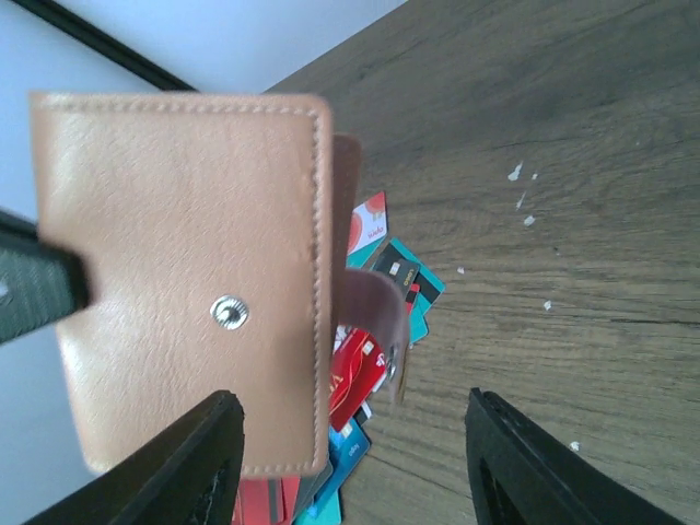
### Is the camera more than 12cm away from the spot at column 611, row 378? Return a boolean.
true

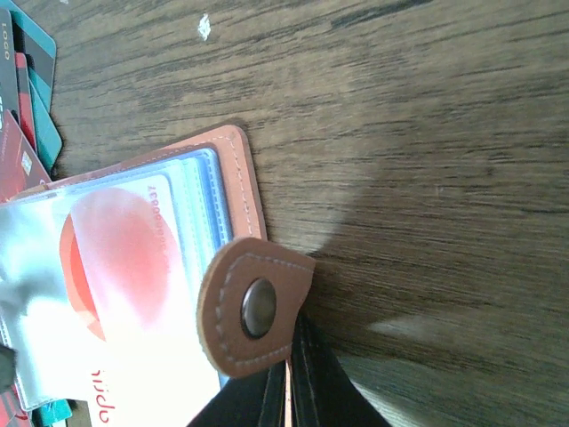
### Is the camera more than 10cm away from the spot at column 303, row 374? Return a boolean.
false

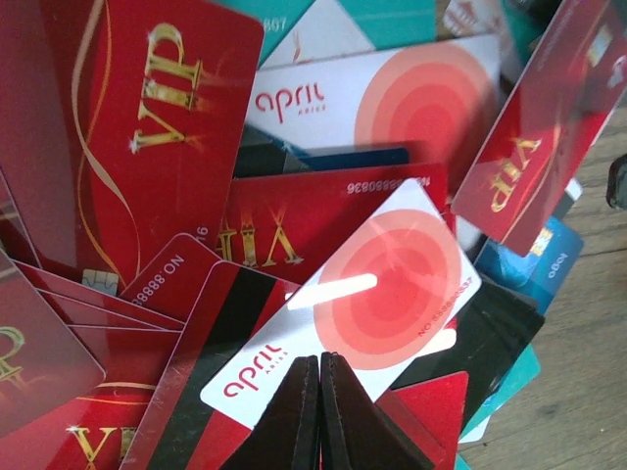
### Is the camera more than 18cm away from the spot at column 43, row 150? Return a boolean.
false

